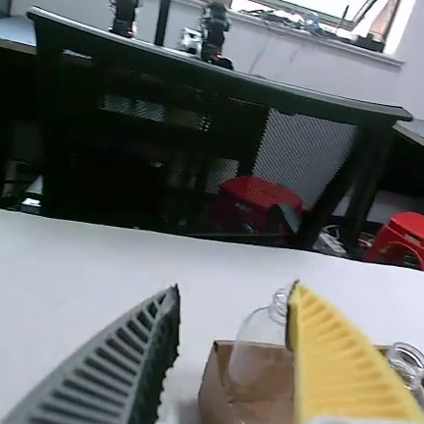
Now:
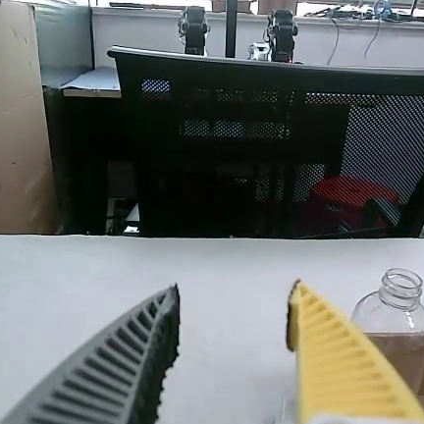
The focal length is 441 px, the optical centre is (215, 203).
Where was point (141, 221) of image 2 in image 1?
[44, 195]
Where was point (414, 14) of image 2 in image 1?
[338, 33]
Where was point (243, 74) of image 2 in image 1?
[170, 67]
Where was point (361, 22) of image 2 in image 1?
[291, 30]
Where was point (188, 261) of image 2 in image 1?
[88, 246]
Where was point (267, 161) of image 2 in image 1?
[183, 154]
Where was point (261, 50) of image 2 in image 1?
[192, 37]
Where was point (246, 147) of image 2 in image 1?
[164, 137]
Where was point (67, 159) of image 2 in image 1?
out of view
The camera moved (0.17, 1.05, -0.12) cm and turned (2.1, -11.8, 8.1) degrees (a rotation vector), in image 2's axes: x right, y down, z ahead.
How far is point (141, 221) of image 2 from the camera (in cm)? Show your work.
Match in image 1: (44, 195)
Lens distortion: small
Corrected for the turn = (44, 195) rotated by (-2.1, 11.8, -8.1) degrees = (143, 228)
Parallax in y = 228 - 221 = 7 px, too small to triangulate
Depth: about 70.3 cm
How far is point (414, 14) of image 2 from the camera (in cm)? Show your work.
Match in image 1: (338, 33)
Lens distortion: small
Corrected for the turn = (338, 33) rotated by (-2.1, 11.8, -8.1) degrees = (414, 16)
Parallax in y = 16 - 14 = 2 px, too small to triangulate
Depth: about 204.6 cm
